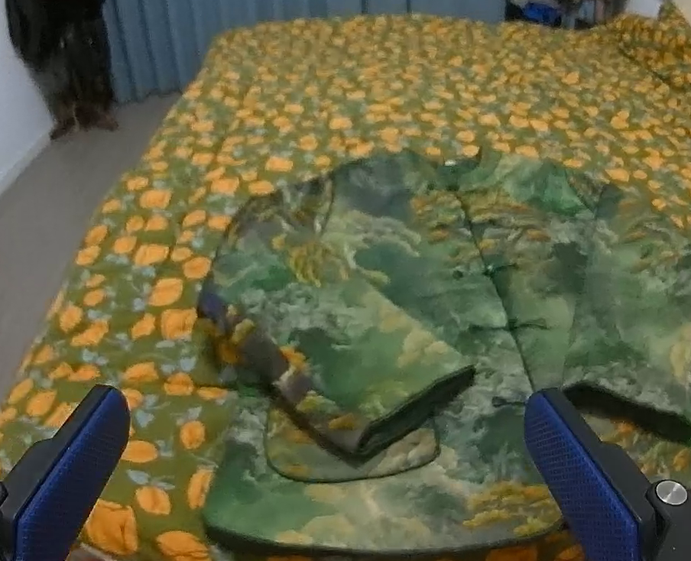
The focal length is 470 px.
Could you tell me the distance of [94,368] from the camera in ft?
1.505

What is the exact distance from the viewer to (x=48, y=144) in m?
2.126

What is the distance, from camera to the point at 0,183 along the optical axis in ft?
5.718

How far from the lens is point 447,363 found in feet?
1.272

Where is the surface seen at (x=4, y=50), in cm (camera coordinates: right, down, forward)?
(-162.0, -108.0, 163.2)

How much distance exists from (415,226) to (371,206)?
2.67 inches

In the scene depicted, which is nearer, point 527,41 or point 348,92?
point 348,92

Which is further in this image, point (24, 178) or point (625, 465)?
point (24, 178)

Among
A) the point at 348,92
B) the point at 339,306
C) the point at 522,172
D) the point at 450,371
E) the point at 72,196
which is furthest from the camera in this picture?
the point at 72,196

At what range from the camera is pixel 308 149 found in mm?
812

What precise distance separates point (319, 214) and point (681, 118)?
1041 millimetres

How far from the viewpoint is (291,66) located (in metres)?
1.206

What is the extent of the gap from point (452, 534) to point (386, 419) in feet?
0.331

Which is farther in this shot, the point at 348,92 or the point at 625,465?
the point at 348,92

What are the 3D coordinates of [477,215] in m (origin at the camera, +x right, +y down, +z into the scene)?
(0.176, -0.085, 0.613)

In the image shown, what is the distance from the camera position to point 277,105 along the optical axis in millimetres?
994

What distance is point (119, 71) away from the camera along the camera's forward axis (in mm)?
2319

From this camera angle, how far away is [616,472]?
0.079 meters

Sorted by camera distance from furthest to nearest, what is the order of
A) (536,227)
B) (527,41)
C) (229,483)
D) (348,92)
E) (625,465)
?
1. (527,41)
2. (348,92)
3. (536,227)
4. (229,483)
5. (625,465)

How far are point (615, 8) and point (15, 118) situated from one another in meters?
3.202

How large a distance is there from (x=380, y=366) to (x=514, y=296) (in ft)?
0.607

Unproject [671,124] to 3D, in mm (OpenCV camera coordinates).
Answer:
(831, -381, 947)

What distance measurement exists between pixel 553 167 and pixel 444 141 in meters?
0.217
